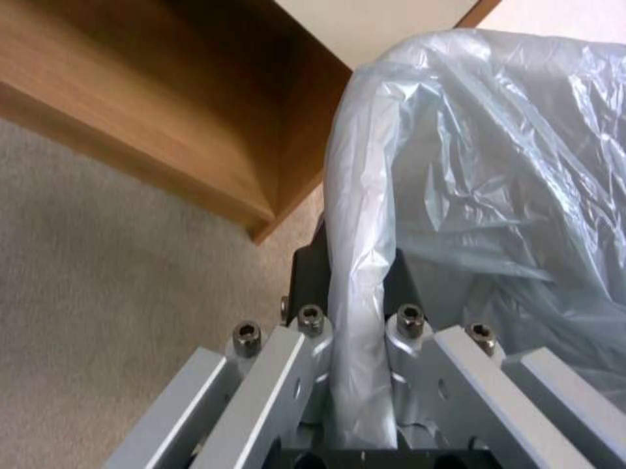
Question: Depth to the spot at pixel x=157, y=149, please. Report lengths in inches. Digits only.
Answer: 14.6

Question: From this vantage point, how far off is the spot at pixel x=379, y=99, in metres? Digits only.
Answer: 0.128

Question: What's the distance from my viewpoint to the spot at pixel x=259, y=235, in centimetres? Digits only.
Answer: 48.5

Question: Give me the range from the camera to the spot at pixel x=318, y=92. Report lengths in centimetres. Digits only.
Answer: 44.5

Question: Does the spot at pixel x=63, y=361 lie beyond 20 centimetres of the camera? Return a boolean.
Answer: True

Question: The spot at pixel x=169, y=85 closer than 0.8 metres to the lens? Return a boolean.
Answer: True

